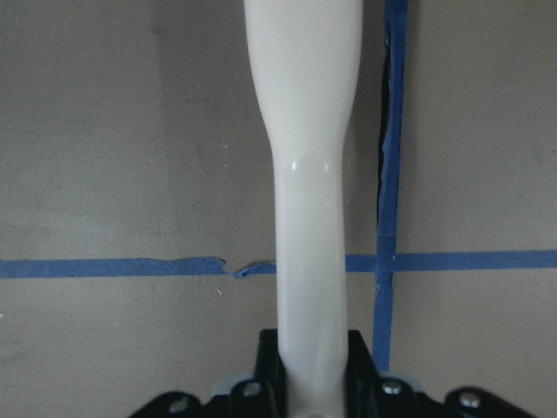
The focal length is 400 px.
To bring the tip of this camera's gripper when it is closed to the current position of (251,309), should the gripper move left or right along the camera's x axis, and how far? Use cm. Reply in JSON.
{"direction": "left", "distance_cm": 2.8}

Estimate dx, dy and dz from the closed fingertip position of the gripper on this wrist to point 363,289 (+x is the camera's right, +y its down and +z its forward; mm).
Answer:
(31, -16, 53)

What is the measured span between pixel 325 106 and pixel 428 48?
8.1cm

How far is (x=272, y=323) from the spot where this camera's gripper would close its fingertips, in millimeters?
62

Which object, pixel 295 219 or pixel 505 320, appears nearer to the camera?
pixel 295 219

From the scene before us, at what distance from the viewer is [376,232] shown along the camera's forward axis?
20.4 centimetres

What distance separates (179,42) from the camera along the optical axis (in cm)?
18.2

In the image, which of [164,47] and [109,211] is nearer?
[164,47]

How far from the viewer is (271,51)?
0.133 metres

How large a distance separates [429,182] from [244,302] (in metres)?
0.114

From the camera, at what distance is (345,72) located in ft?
0.439

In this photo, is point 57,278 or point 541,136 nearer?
point 541,136

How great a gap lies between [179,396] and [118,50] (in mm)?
152

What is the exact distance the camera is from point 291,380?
129 millimetres

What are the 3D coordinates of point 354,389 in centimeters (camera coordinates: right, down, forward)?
(2.3, 5.9, 12.9)

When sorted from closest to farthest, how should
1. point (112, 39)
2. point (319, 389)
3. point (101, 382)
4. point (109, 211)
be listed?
point (319, 389), point (112, 39), point (109, 211), point (101, 382)

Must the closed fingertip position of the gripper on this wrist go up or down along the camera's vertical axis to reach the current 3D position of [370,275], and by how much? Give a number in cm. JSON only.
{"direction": "up", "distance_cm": 2.4}

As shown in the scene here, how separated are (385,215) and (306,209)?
8.3 cm

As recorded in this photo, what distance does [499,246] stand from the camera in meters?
0.207

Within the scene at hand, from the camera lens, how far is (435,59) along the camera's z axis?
7.19 inches

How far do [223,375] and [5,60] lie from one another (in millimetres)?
194

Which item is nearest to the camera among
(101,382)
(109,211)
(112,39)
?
(112,39)

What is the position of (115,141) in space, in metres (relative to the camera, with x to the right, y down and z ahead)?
(-0.081, -0.031, 0.194)

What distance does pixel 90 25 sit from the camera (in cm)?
18.1

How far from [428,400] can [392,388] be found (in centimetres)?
1.2

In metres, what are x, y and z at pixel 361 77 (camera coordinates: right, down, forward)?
(0.036, -0.059, 0.185)

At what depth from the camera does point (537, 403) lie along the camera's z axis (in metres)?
0.232
